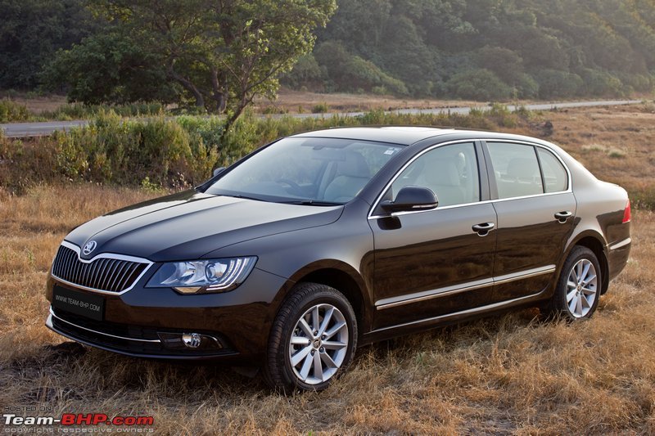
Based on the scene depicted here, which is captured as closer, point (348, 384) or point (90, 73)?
point (348, 384)

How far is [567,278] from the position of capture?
258 inches

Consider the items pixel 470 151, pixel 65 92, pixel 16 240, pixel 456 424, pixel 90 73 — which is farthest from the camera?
pixel 65 92

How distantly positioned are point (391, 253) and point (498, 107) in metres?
35.8

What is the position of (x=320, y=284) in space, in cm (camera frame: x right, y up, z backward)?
(-4, -39, -481)

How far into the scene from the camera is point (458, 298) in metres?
5.62

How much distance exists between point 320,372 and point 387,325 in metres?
0.66

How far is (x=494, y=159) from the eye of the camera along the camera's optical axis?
609cm

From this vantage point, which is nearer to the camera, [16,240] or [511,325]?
[511,325]

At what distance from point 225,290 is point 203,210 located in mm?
891

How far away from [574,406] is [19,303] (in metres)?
4.34

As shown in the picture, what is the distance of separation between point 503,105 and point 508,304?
37.8 meters

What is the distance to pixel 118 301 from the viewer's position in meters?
4.42

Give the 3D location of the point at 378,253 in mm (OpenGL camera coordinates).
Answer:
(320, -220, -5066)

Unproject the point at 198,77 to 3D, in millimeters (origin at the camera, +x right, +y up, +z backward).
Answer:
(-5961, 6510, -37469)

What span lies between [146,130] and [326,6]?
21236 millimetres

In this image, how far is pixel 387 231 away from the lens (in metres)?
5.15

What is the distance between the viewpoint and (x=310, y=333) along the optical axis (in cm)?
474

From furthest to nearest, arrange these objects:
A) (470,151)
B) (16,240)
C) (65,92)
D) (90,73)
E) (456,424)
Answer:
(65,92), (90,73), (16,240), (470,151), (456,424)

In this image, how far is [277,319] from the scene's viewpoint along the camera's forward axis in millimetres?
4566

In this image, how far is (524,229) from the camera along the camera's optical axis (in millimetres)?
6055

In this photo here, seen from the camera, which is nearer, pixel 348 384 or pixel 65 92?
pixel 348 384

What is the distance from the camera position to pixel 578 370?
5.23 meters
